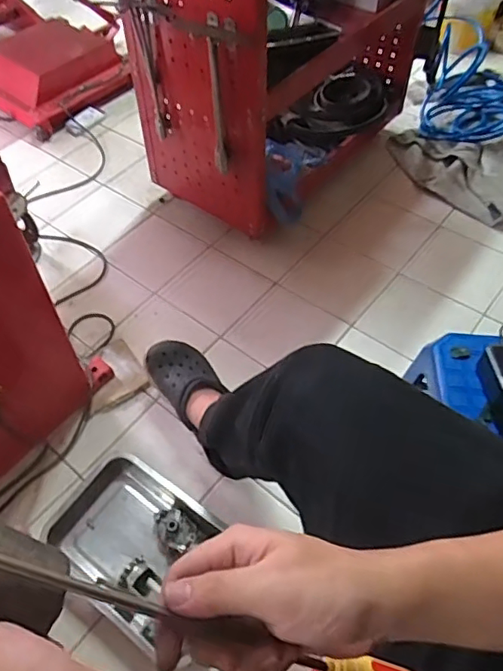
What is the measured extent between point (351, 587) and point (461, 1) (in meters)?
2.176

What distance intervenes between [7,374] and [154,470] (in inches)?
16.34

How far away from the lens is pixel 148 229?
1.440 meters

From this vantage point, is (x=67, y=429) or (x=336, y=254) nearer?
(x=67, y=429)

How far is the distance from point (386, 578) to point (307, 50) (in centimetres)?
115.9

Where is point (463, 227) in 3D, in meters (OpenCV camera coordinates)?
(0.543, -0.283, 1.472)

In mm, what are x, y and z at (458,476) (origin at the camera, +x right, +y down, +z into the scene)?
(162, 110, 467)

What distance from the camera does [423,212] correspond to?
4.883ft

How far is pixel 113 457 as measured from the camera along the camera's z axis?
100.4cm

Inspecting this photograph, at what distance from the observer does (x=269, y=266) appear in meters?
1.357

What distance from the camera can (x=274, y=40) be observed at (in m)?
1.103

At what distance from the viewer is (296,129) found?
59.15 inches

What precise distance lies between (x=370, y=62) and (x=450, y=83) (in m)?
0.287

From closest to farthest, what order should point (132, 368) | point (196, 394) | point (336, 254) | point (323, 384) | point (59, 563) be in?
1. point (59, 563)
2. point (323, 384)
3. point (196, 394)
4. point (132, 368)
5. point (336, 254)

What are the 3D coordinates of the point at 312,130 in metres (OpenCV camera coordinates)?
(0.167, -0.568, 1.510)

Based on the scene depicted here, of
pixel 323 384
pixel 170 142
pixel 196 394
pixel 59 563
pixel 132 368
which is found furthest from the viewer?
pixel 170 142

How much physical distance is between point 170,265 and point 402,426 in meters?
0.961

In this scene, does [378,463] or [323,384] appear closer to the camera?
[378,463]

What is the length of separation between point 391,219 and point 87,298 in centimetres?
83.8

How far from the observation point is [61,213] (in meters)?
1.467

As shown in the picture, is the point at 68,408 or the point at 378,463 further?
the point at 68,408

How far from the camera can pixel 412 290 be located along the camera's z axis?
1.328 metres

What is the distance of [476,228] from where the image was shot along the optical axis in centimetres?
147.3
